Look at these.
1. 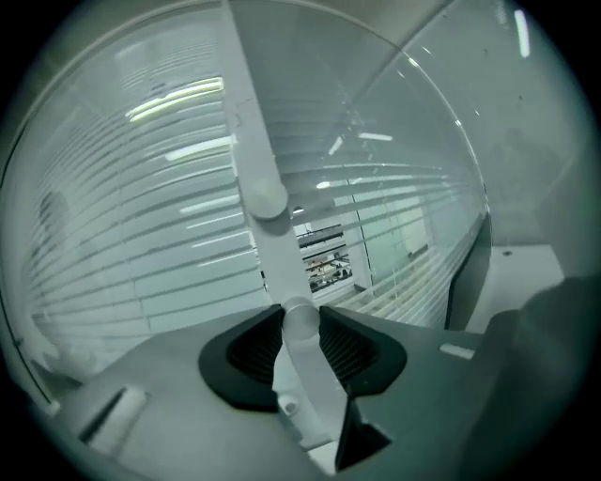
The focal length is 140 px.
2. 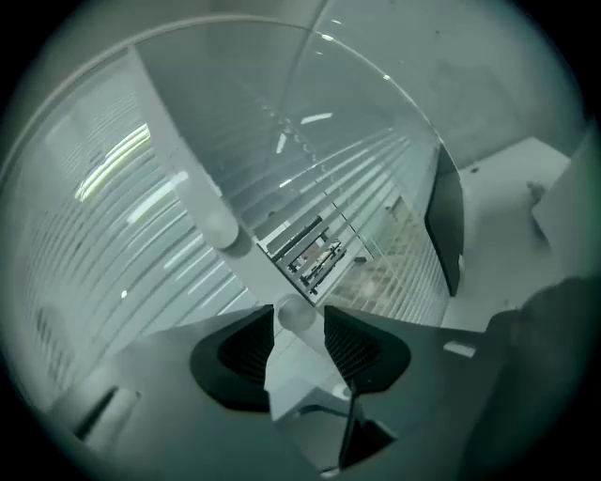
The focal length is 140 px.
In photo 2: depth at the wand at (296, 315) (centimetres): 11.1
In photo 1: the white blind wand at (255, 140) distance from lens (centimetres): 10.7
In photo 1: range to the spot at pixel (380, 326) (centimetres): 5.9
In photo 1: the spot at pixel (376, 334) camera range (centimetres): 5.2
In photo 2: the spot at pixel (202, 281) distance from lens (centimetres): 13.0
